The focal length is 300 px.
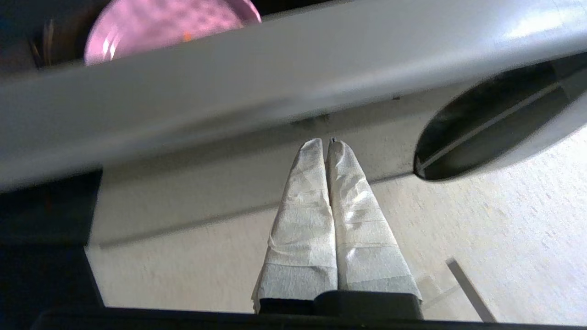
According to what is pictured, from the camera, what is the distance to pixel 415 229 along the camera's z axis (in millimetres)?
348

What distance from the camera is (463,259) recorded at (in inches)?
13.31

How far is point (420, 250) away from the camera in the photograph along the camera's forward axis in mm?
343

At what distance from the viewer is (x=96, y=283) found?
1.172ft

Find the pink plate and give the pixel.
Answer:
(170, 22)

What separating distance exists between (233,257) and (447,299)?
25.0 cm

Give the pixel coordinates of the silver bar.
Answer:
[274,87]

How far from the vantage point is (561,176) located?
354mm

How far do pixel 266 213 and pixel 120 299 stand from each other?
201 millimetres

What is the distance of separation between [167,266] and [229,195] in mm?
111

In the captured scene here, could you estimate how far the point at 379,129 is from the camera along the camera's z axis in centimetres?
37.6

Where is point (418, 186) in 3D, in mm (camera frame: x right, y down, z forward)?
(150, 23, 359)

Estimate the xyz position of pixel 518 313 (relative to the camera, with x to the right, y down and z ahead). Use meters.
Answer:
(0.245, 0.159, 0.322)

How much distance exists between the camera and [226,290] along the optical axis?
1.134 feet

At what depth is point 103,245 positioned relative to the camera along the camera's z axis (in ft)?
1.197

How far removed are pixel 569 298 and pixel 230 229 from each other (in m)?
0.388
